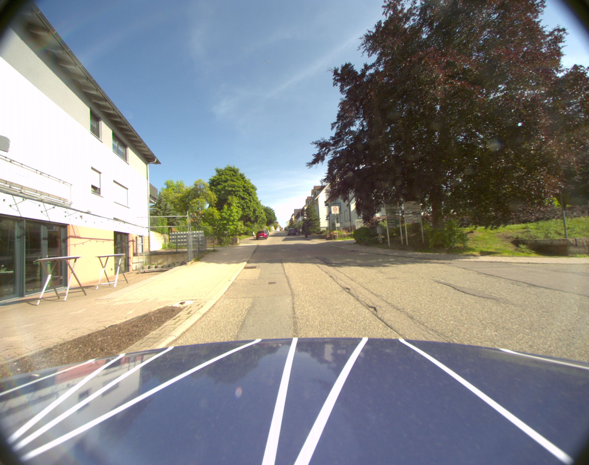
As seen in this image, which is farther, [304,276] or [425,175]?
[425,175]

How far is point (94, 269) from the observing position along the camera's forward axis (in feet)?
31.6

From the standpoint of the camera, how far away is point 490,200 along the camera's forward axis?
9546mm

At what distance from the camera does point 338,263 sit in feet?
30.9

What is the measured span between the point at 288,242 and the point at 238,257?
13.4 meters

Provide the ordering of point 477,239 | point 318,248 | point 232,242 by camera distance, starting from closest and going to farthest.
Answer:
point 477,239, point 318,248, point 232,242

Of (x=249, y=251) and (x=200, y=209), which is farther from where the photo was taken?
(x=200, y=209)

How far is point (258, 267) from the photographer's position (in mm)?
9409

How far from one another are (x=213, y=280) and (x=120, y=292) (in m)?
2.88

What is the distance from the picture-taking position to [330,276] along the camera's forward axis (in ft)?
23.2

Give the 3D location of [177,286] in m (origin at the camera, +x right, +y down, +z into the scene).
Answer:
(-3.60, 1.59, 6.33)

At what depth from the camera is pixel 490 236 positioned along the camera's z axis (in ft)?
39.6

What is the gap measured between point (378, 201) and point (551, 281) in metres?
9.77

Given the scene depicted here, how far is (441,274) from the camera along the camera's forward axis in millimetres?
6791

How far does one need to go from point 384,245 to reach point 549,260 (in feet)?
23.2

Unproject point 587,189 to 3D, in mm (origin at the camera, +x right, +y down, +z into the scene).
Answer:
(49831, -7667, 35353)

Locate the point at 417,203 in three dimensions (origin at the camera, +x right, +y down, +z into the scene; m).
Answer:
(7.33, -1.90, 12.47)

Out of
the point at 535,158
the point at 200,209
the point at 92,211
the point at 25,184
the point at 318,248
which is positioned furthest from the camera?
the point at 200,209

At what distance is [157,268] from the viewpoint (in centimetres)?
1180

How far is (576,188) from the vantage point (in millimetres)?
34635

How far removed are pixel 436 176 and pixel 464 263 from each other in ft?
12.9

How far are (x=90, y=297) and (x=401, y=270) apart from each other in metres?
10.4

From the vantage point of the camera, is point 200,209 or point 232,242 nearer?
point 232,242
